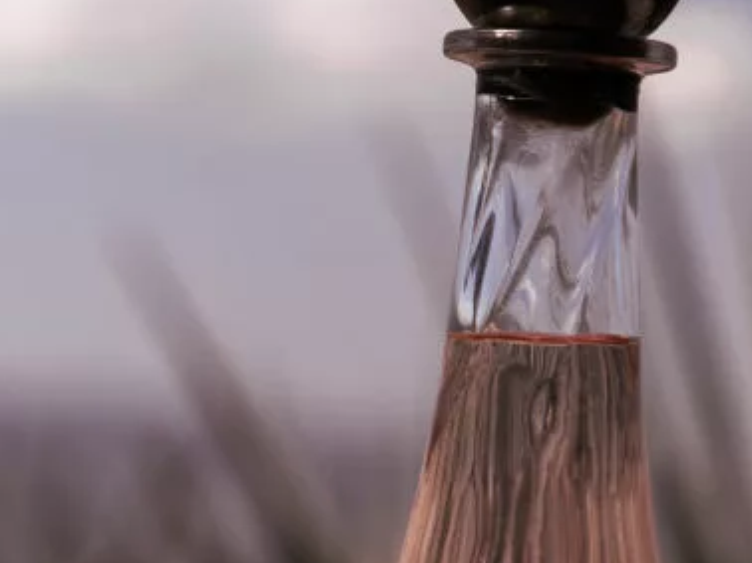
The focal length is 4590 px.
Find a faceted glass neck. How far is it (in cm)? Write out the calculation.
Pixel: (548, 223)
Edges: (542, 331), (554, 120)
Size in pixels = √((554 - 542)² + (331 - 120)²) = 211 px
True size ≈ 4.2 cm
Distance = focal length × true size / size in pixels = 4590 × 4.2 / 211 = 91.4 cm
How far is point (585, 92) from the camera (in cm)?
87.6
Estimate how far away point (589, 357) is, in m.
0.90
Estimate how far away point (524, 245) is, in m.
0.90
